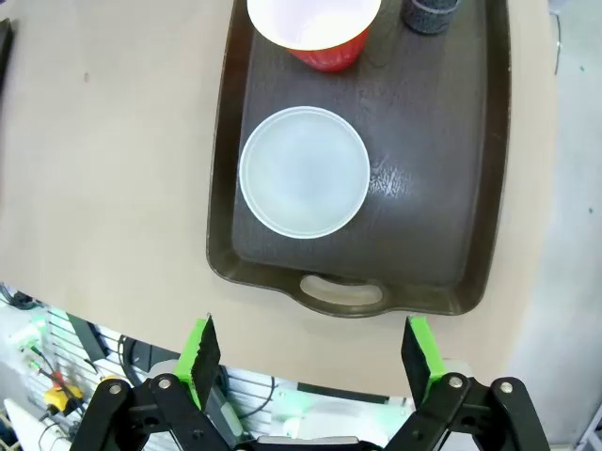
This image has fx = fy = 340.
Question: Tell me if the bowl at (303, 171) is nearer to the camera than 5.9 inches.
Answer: No

Question: In this picture, how far from the camera is the surface at (120, 139)? [inches]
Answer: 14.7 inches

Question: what depth is the surface at (133, 257) at
[inches]
Answer: 15.6 inches

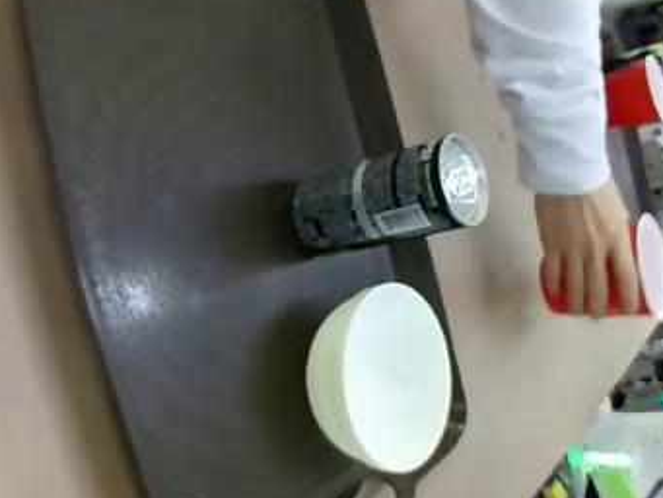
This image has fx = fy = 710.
Question: Tell me if the white bowl at (382, 378) is nearer to the camera than 10 inches.
Answer: No

Question: In this picture, how far from the camera is the Pepsi can at (385, 199)? [inches]
Answer: 14.9 inches

Question: what depth is the surface at (607, 248) at
[inches]
Answer: 22.9 inches

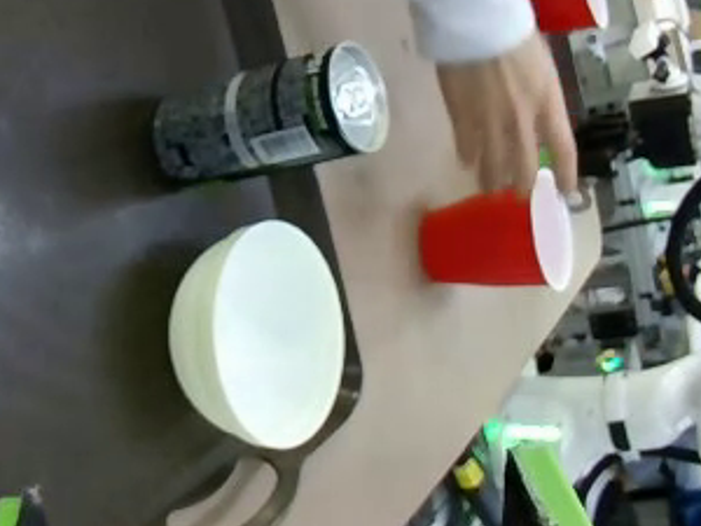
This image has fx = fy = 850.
Question: Tell me if the white bowl at (262, 330) is nearer to the camera than 10 inches.
Answer: No

Question: In this picture, how far from the camera is the Pepsi can at (276, 113)? [inches]
Answer: 14.5 inches

Question: what depth is the surface at (253, 43) at
[inches]
Answer: 19.6 inches

